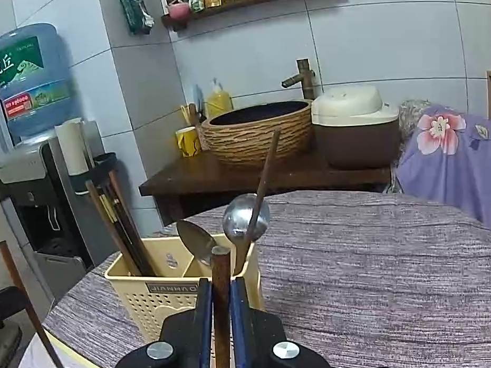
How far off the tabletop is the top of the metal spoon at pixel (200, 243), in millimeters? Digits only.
172
